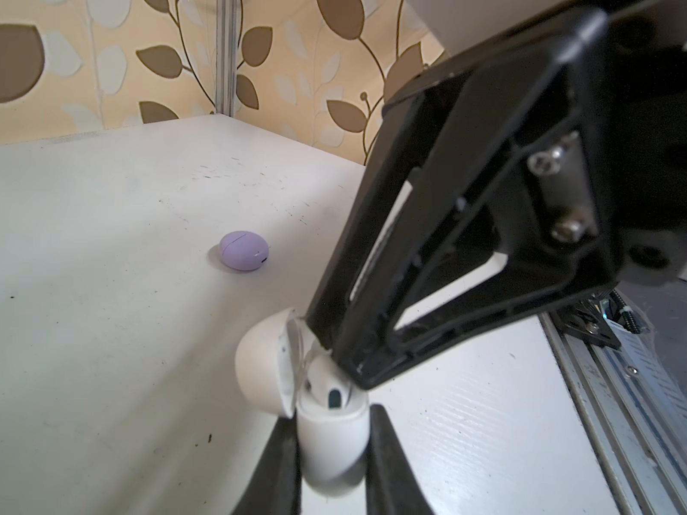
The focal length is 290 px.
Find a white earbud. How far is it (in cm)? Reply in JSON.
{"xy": [329, 387], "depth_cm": 7.8}
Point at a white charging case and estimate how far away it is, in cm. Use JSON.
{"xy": [333, 446], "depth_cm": 7.3}
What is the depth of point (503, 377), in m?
0.264
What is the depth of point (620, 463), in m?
0.222
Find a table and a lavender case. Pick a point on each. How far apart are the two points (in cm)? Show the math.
Table: pixel (57, 289), depth ≈ 22.4 cm
Lavender case: pixel (243, 257), depth ≈ 28.1 cm
Gap in the image plane ≈ 12.9 cm
Depth gap = 28.1 - 22.4 = 5.7 cm
Straight-line distance = √(gap in the image plane² + depth gap²) = √(12.9² + 5.7²) = 14.1 cm
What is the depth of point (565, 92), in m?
0.058
